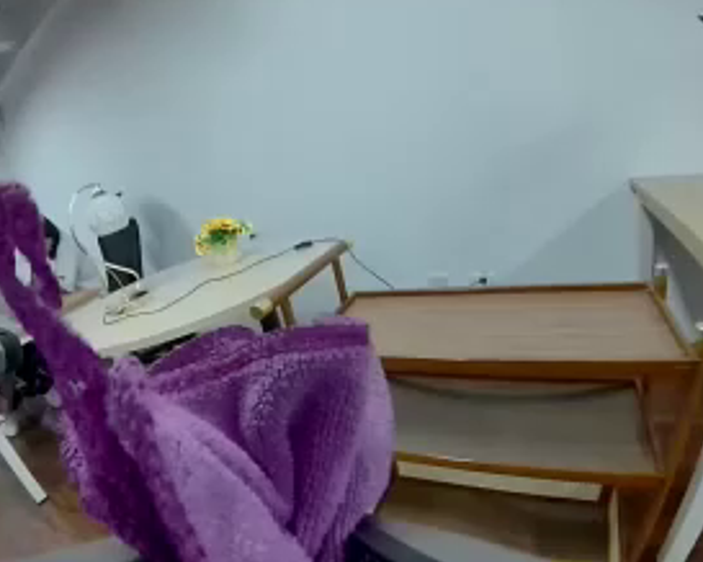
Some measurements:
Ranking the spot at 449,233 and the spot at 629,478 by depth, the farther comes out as the spot at 449,233.
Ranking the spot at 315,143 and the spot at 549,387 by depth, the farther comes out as the spot at 315,143.
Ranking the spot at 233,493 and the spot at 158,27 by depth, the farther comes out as the spot at 158,27.
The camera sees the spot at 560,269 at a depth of 1.4 metres.
